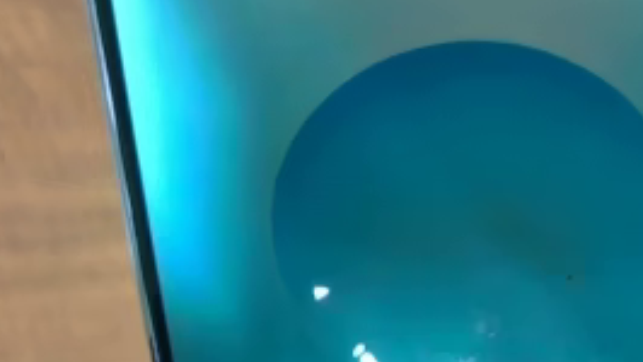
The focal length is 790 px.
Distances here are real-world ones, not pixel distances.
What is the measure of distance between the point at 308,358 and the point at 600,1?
48 mm

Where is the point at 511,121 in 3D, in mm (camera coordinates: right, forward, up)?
(18, 73, 6)

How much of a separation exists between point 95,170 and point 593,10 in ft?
0.467

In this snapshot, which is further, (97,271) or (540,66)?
(97,271)

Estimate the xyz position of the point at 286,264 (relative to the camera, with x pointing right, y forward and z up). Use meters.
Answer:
(-0.003, 0.083, -0.009)

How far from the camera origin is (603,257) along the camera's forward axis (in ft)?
0.251

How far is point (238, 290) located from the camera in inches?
3.35

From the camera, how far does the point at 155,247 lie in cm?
8.5

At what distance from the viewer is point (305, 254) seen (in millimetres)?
82

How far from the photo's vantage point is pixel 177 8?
7.4 cm

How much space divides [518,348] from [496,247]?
0.042ft

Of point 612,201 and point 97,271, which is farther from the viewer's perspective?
point 97,271

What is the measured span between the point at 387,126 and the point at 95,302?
15.8cm

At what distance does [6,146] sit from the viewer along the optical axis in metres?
0.177

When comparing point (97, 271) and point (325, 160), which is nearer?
point (325, 160)

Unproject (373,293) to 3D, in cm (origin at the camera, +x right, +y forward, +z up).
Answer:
(0.6, 8.3, -1.2)

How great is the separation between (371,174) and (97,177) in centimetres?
12.6

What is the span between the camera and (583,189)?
7.4cm

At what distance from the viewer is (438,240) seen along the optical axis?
0.258 ft

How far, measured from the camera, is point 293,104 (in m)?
0.076

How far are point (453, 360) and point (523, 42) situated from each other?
1.41 inches
